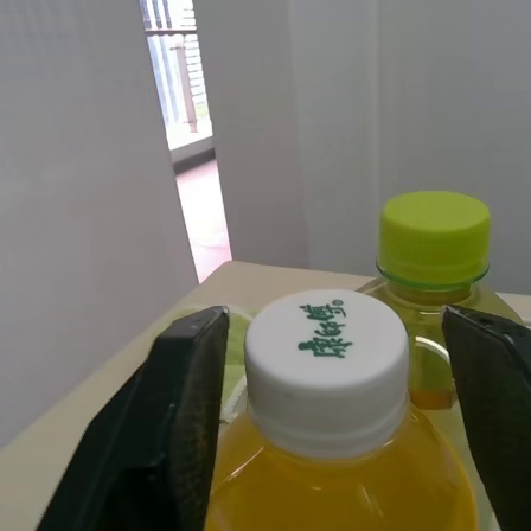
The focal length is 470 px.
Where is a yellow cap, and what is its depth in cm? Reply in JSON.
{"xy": [433, 232], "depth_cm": 10.5}
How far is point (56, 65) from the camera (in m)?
0.676
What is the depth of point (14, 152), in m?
0.633
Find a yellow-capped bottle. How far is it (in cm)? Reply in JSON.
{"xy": [331, 471], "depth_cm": 8.6}
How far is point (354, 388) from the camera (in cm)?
7.2
